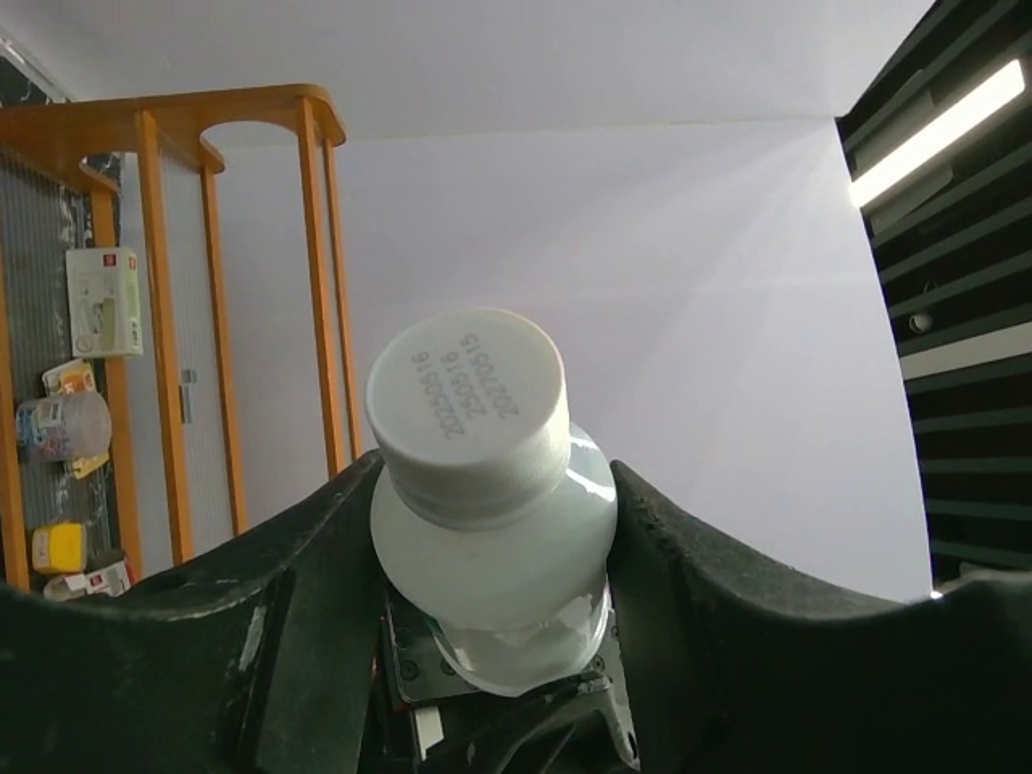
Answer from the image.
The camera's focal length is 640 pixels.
### With two side-by-side cameras at this spot, which would have the smaller pixel offset between views: the white strip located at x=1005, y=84 or the white bottle located at x=495, y=492?
the white strip

### From the camera's view, which side of the white bottle located at x=495, y=492 faces away from the white strip, right or left, so a sideways reach there won't hit the white strip?
left

### Which direction, left or right, would you tug the white strip to get it nearer the middle of the image?
left

### Sliding the box located at x=102, y=273 straight sideways out of the frame, which way is the shorter trip, right or left?
left

### Is it false that the box located at x=102, y=273 sits right of the photo's centre?
yes

### If a horizontal line sweeps up the photo from its bottom edge, which would it touch first, the white bottle located at x=495, y=492 or the white strip?
the white bottle

